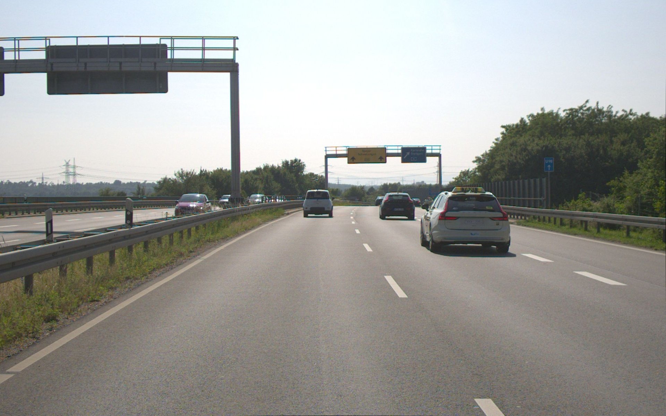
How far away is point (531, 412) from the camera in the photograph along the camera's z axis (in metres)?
8.25

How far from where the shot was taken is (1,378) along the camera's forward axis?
9464mm

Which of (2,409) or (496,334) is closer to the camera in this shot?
(2,409)

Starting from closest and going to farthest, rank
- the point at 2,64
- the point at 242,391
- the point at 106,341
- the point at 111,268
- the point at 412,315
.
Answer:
the point at 242,391, the point at 106,341, the point at 412,315, the point at 111,268, the point at 2,64

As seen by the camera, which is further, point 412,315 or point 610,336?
point 412,315

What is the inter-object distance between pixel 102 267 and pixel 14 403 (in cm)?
1075

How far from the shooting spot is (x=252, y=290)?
17.6m

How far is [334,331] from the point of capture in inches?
509

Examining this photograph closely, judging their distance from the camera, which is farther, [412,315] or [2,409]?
[412,315]

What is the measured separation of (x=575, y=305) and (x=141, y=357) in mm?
7325

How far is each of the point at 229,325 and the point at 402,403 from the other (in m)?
5.06

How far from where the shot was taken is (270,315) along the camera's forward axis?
14.3 m

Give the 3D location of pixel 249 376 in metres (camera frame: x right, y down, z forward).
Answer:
(-0.68, 1.43, 9.88)

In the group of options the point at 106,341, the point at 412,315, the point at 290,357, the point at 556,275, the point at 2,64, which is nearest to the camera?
the point at 290,357

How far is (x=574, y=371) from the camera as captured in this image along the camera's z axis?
10.2 meters

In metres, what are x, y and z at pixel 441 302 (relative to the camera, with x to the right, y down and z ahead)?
(1.51, 1.34, 16.25)

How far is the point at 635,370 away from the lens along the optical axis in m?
10.2

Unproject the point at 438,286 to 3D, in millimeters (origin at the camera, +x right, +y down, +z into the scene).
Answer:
(1711, 1309, 18801)

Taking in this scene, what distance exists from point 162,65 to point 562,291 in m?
35.1

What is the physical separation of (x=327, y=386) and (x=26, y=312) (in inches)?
177

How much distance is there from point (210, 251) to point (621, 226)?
2167cm

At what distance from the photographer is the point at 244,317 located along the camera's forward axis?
14153mm

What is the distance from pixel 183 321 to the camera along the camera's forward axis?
13.5 metres
